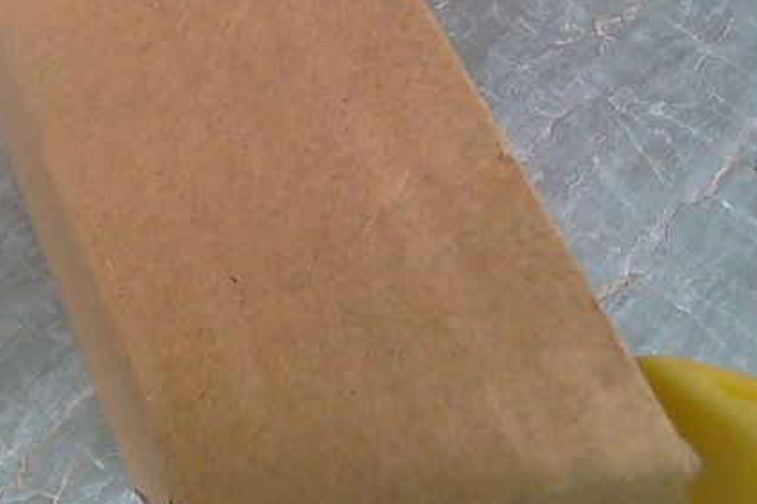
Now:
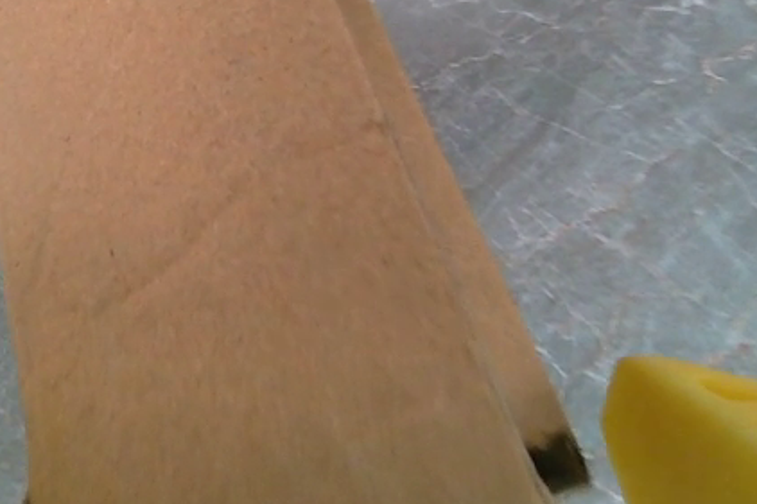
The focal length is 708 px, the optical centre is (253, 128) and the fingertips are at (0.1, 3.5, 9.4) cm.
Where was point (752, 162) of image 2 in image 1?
[637, 113]
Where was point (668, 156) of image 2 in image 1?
[568, 111]
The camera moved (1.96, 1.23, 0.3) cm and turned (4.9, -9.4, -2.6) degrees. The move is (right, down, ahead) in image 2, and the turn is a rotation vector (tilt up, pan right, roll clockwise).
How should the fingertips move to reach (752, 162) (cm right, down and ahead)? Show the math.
Match in image 1: (637, 113)
Lens distortion: small
Without the rotation = (637, 113) rotated by (-4.9, 9.4, 2.6) degrees = (804, 198)
Parallax in x = 804 - 752 = 52 px
Pixels from centre = 804 - 253 = 551 px
Depth = (focal length * move right - pixels from centre * move ahead) / parallax = (708 * 1.96 - 551 * 0.3) / 52 = (1387.68 - 165.3) / 52 = 1222.38 / 52 = 23.5 cm
Right of the camera ~ 16.8 cm
Down from the camera ~ 1.1 cm
From the fingertips = (right, down, depth) - fingertips = (16.8, 1.1, 23.5) - (0.1, 3.5, 9.4) = (16.7, -2.4, 14.1) cm
If I closed now, would that point be between the fingertips? no
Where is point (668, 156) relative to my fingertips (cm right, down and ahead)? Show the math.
Match in image 1: (568, 111)
Lens distortion: small
Without the rotation = (568, 111) rotated by (-4.9, 9.4, 2.6) degrees = (720, 192)
Parallax in x = 720 - 668 = 52 px
Pixels from centre = 720 - 253 = 467 px
Depth = (focal length * move right - pixels from centre * move ahead) / parallax = (708 * 1.96 - 467 * 0.3) / 52 = (1387.68 - 140.1) / 52 = 1247.58 / 52 = 24.0 cm
Right of the camera = (x - centre x) * depth / focal length = (668 - 253) * 24.0 / 708 = 14.1 cm
Down from the camera = (y - centre y) * depth / focal length = (156 - 128) * 24.0 / 708 = 0.9 cm
From the fingertips = (right, down, depth) - fingertips = (14.1, 0.9, 24.0) - (0.1, 3.5, 9.4) = (14.0, -2.6, 14.6) cm
If I closed now, would that point be between the fingertips? no
